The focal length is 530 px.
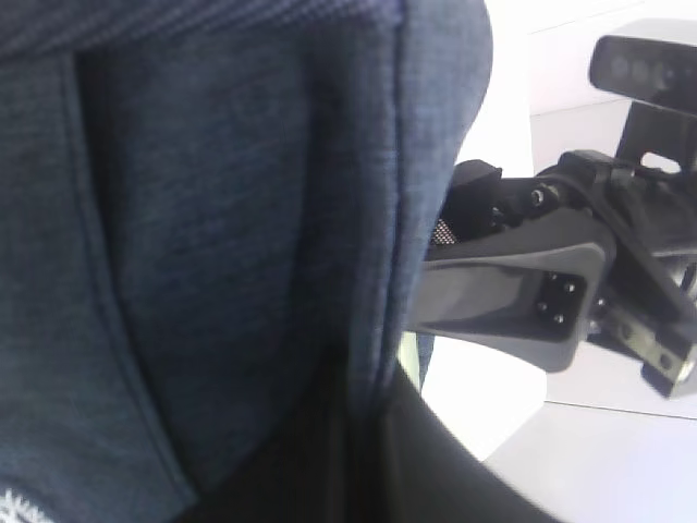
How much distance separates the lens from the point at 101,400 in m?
0.107

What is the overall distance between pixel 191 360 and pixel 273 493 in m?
0.049

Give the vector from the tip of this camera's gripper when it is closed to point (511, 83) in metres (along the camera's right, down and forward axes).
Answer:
(0.205, -0.236, 0.565)

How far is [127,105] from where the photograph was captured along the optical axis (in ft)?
0.297

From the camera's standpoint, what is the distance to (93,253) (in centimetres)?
9.7

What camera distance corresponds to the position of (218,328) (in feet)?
0.351

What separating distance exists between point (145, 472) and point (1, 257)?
0.173 ft

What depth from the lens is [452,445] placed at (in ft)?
0.258

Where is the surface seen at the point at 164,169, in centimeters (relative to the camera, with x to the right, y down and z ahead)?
(-3.2, -1.3, 9.4)

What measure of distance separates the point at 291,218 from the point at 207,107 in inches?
0.99

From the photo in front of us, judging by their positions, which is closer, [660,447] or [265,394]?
[265,394]

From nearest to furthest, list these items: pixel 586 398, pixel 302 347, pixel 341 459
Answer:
pixel 341 459, pixel 302 347, pixel 586 398

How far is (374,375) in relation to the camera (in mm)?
99

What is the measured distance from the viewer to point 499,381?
0.627 m

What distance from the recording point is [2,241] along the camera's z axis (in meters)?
0.094

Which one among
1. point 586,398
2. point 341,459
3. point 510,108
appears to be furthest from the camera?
point 586,398

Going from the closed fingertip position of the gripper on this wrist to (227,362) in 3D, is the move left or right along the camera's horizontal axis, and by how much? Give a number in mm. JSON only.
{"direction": "left", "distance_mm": 27}

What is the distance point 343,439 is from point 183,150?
0.055 metres

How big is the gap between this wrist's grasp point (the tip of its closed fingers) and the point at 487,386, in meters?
0.520

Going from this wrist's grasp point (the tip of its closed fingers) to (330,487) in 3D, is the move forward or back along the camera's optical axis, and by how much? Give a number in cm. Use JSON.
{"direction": "back", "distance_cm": 5.2}

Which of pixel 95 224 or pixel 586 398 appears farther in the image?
pixel 586 398

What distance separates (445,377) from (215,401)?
43.7 cm

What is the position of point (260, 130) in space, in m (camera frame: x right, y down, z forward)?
(-0.015, -0.020, 0.094)

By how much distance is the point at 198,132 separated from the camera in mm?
92

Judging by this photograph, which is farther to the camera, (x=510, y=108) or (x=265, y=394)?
(x=510, y=108)

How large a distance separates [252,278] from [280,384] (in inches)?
0.97

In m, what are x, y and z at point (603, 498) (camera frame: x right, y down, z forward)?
(0.455, 0.454, 0.964)
